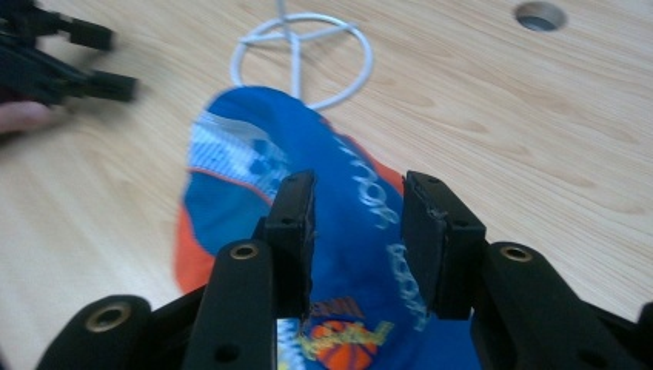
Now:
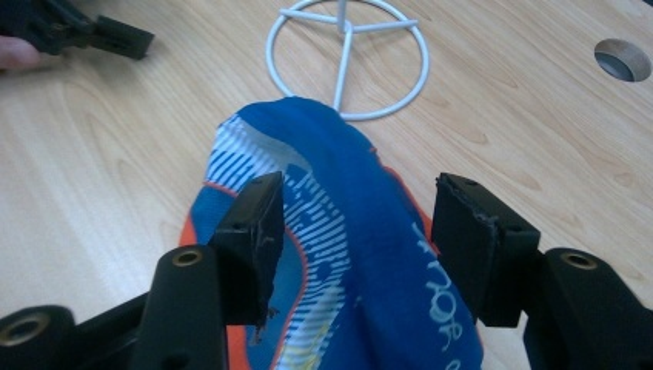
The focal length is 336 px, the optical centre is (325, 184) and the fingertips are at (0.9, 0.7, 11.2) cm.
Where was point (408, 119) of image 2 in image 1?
[361, 100]
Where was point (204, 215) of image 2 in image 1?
[193, 197]
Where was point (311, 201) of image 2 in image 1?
[278, 168]
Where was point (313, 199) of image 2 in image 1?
[279, 168]
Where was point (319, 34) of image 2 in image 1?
[276, 52]
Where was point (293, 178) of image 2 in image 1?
[258, 151]
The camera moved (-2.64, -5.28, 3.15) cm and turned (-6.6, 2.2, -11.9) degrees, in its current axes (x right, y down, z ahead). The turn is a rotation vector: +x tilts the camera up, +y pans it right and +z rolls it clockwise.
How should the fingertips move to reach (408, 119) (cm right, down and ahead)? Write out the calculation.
Same point in image 1: (361, 100)
Lens distortion: small
Without the rotation = (361, 100) rotated by (6.6, -2.2, 11.9) degrees = (370, 67)
Disparity in y = 67 - 119 = -52 px
Pixels from centre = 67 - 184 = -117 px
Depth = (focal length * move down - pixels from centre * move ahead) / disparity = (336 * (-5.28) - (-117) * 3.15) / (-52) = (-1774.08 - (-368.55)) / (-52) = -1405.53 / (-52) = 27.0 cm
Right of the camera = (x - centre x) * depth / focal length = (408 - 325) * 27.0 / 336 = 6.7 cm
Down from the camera = (y - centre y) * depth / focal length = (119 - 184) * 27.0 / 336 = -5.2 cm
Offset = (right, down, depth) - fingertips = (6.7, -5.2, 27.0) - (0.9, 0.7, 11.2) = (5.8, -5.9, 15.8) cm
Between the fingers? no
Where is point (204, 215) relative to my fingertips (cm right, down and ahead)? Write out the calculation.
Same point in image 1: (193, 197)
Lens distortion: small
Without the rotation = (193, 197) rotated by (6.6, -2.2, 11.9) degrees = (181, 129)
Disparity in y = 129 - 215 = -86 px
Pixels from centre = 129 - 184 = -55 px
Depth = (focal length * move down - pixels from centre * move ahead) / disparity = (336 * (-5.28) - (-55) * 3.15) / (-86) = (-1774.08 - (-173.25)) / (-86) = -1600.83 / (-86) = 18.6 cm
Right of the camera = (x - centre x) * depth / focal length = (204 - 325) * 18.6 / 336 = -6.7 cm
Down from the camera = (y - centre y) * depth / focal length = (215 - 184) * 18.6 / 336 = 1.7 cm
Offset = (right, down, depth) - fingertips = (-6.7, 1.7, 18.6) - (0.9, 0.7, 11.2) = (-7.6, 1.0, 7.4) cm
Between the fingers? no
